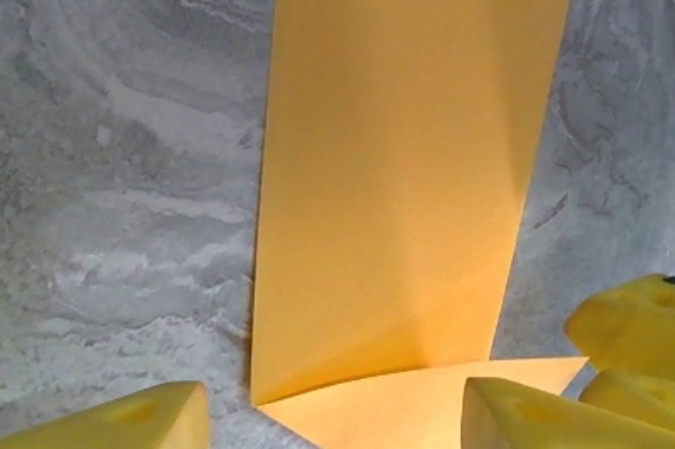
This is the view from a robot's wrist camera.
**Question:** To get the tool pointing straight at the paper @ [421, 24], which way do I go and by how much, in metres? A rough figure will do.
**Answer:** 0.02 right, 0.04 up

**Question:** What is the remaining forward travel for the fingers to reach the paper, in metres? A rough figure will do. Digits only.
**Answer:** 0.07

